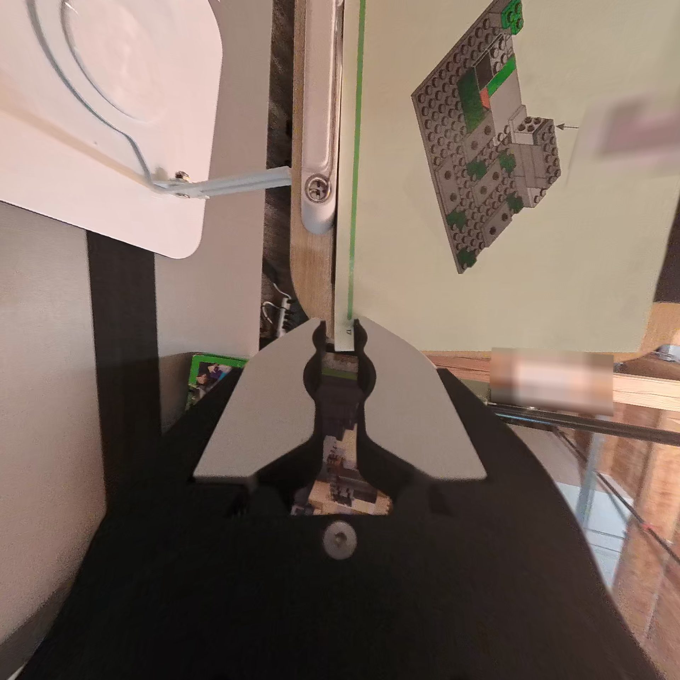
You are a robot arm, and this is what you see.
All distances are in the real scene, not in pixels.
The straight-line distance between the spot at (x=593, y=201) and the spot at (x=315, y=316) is 15.2 centimeters.
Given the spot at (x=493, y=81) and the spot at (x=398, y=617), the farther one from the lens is the spot at (x=493, y=81).
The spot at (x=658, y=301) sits 16.1 centimeters from the camera.
